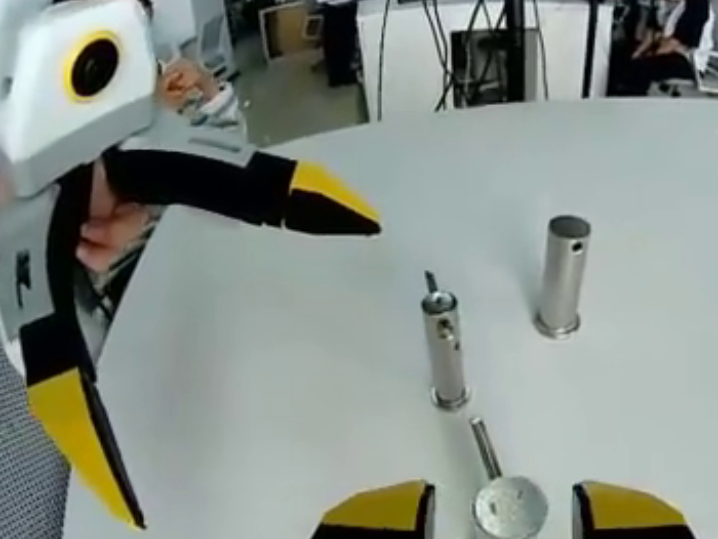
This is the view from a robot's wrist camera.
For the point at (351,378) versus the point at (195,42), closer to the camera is the point at (351,378).
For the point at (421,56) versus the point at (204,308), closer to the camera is the point at (204,308).
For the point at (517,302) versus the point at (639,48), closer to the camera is the point at (517,302).
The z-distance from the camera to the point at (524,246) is 0.271m.
